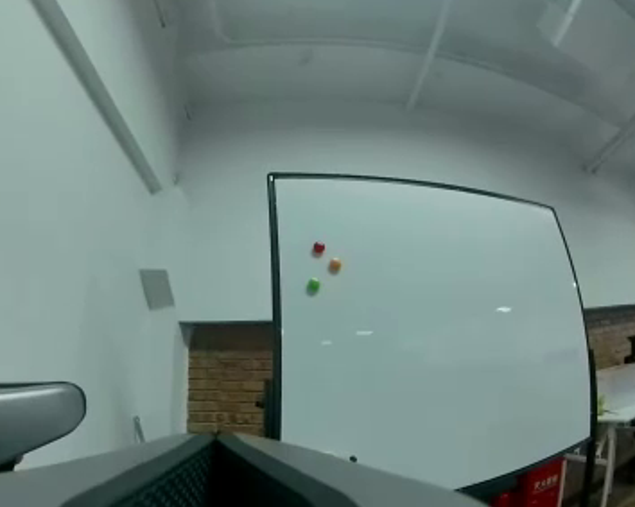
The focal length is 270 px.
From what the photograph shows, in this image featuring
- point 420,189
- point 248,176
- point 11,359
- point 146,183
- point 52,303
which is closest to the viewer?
point 11,359

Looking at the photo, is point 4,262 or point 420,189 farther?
point 420,189

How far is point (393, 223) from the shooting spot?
0.81 metres

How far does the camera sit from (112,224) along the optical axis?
88.2cm

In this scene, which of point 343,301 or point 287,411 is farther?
point 343,301

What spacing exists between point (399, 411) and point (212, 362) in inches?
41.00

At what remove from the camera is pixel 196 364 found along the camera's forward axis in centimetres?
125.9

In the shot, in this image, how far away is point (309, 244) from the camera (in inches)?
28.19

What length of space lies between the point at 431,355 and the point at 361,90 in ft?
6.67

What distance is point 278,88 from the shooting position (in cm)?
193.4

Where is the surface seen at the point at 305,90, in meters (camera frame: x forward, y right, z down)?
(1.995, -0.029, -1.234)

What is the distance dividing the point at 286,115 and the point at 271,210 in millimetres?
1494

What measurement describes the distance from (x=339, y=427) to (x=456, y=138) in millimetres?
2281

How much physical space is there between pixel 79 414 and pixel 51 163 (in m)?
0.88

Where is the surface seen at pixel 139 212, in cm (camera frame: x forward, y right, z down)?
(113.8, -84.9, -23.5)

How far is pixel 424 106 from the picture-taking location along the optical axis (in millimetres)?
2228

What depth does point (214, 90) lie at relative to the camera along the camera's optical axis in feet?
5.96

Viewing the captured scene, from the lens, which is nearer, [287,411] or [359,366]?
[287,411]

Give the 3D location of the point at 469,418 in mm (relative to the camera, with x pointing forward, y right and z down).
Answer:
(633, 424, 401)

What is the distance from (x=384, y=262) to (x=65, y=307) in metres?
0.94

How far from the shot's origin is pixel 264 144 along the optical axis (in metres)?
1.78

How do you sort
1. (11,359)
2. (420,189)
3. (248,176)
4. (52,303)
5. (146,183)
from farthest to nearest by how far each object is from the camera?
(248,176)
(146,183)
(420,189)
(52,303)
(11,359)

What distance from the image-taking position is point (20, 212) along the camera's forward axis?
0.42m
